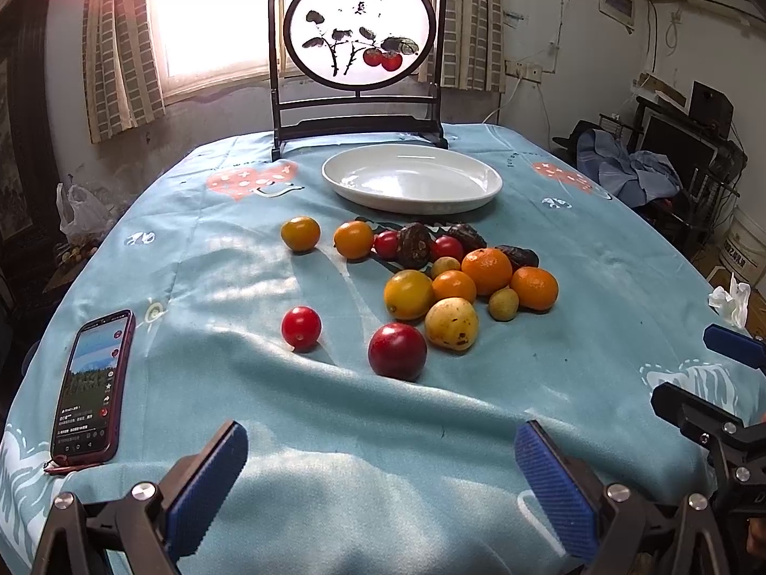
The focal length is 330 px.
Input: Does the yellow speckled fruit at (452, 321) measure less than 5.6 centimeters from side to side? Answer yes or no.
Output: yes
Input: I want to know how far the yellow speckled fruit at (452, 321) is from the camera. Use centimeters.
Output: 22.3 centimeters
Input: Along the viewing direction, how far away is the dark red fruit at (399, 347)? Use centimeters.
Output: 20.6 centimeters
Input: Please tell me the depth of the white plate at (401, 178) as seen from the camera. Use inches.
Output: 18.4 inches
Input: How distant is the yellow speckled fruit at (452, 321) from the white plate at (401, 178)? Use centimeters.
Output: 33.3 centimeters
